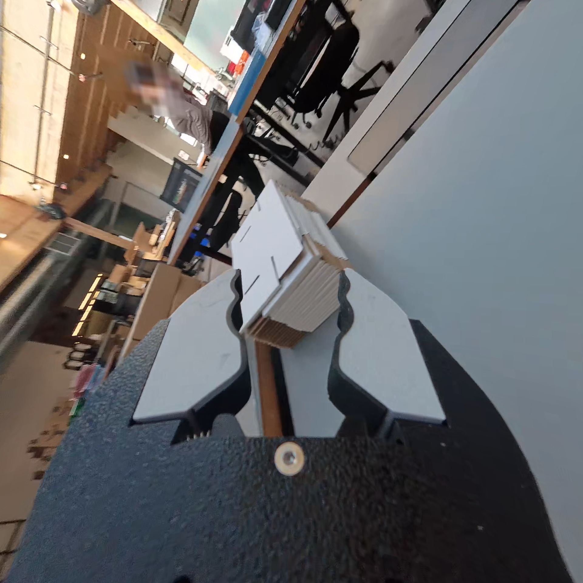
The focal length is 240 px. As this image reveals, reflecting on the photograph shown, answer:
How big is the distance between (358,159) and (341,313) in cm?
39.4

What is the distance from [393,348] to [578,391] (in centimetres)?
15.1

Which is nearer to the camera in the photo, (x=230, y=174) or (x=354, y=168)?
(x=354, y=168)

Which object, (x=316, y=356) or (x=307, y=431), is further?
(x=316, y=356)

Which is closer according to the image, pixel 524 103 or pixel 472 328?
pixel 472 328

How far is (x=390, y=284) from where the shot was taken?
27.0 centimetres

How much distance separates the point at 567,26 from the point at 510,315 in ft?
0.891

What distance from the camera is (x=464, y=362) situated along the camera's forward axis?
7.47 inches

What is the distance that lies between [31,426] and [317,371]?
272.05 inches

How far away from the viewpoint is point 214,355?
0.076 metres

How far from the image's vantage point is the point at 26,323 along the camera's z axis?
4803 millimetres

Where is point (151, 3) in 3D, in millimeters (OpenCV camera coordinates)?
(-2705, -5565, 4721)

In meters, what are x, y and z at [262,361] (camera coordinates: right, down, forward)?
(-0.047, 0.113, 0.394)

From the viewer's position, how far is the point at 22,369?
4.963 meters

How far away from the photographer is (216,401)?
0.214ft

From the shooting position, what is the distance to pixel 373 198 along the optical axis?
0.343 m

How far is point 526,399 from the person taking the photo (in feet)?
0.513

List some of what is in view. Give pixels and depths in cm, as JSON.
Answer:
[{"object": "grey table", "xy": [473, 220], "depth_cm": 22.3}]
